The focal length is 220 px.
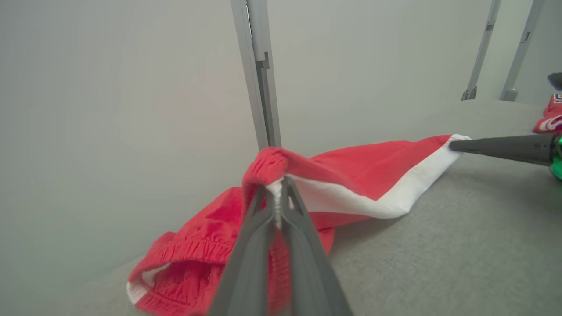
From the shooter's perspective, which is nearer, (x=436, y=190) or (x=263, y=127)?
(x=436, y=190)

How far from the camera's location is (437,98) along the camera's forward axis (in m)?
0.78

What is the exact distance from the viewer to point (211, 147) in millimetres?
434

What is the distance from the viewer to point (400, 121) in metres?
0.73

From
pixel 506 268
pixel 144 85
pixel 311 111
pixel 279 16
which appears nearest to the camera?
pixel 506 268

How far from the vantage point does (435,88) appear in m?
0.74

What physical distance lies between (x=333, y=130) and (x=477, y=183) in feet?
1.26

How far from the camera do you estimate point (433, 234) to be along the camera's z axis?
19.3 cm

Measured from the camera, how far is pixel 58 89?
0.28 metres

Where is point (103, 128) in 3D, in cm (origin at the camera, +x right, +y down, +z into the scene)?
(-27.1, -3.7, 32.6)

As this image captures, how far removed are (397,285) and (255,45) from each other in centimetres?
42.0

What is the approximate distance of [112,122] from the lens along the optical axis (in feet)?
1.08

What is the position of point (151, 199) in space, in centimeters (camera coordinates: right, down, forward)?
(-24.6, 8.9, 41.1)

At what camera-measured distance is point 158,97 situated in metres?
0.35

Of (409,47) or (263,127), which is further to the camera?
(409,47)

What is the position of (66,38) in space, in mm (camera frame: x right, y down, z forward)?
(-276, -147, 264)

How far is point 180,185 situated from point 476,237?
44.4 centimetres

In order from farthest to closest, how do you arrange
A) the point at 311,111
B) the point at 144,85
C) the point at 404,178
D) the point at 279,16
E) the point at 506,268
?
the point at 311,111
the point at 279,16
the point at 144,85
the point at 404,178
the point at 506,268

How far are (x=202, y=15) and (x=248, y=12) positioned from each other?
0.292 ft

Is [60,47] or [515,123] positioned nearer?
[60,47]

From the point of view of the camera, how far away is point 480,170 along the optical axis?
0.26 metres

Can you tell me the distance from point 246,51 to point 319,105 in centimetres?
22.3

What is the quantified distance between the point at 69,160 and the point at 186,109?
0.624 feet
